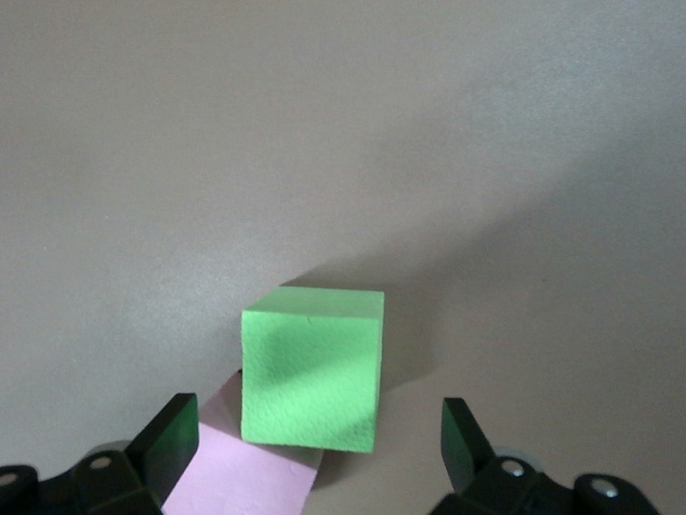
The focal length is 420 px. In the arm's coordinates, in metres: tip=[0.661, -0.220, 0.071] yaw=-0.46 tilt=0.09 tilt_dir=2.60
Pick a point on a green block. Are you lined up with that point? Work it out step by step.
Green block: at (314, 370)
Spot straight below the gripper: (325, 402)
Offset right in the picture ≈ -0.004 m
Offset up in the picture ≈ 0.014 m
Picture right, in the arm's axes = (cos(yaw), sin(yaw)) = (cos(-0.46), sin(-0.46)) = (0.896, -0.444)
Picture up, in the arm's axes = (-sin(yaw), cos(yaw)) = (0.444, 0.896)
Move = offset right * picture right + offset up * picture up = -0.004 * (0.896, -0.444) + 0.014 * (0.444, 0.896) = (0.003, 0.014) m
New position = tip + move = (0.661, -0.220) + (0.003, 0.014) = (0.664, -0.206) m
Length of the move = sqrt(0.003^2 + 0.014^2) = 0.014 m
Lined up (within 0.02 m)? 0.014 < 0.02, so yes
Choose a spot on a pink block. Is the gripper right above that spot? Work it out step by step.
Pink block: at (252, 477)
Spot straight below the gripper: (325, 402)
Offset right in the picture ≈ -0.034 m
Offset up in the picture ≈ -0.037 m
Picture right, in the arm's axes = (cos(yaw), sin(yaw)) = (cos(-0.46), sin(-0.46)) = (0.896, -0.444)
Picture up, in the arm's axes = (-sin(yaw), cos(yaw)) = (0.444, 0.896)
Move = offset right * picture right + offset up * picture up = -0.034 * (0.896, -0.444) + (-0.037) * (0.444, 0.896) = (-0.047, -0.018) m
New position = tip + move = (0.661, -0.220) + (-0.047, -0.018) = (0.614, -0.238) m
Length of the move = sqrt((-0.047)^2 + (-0.018)^2) = 0.050 m
Lined up (within 0.02 m)? 0.050 >= 0.02, so no
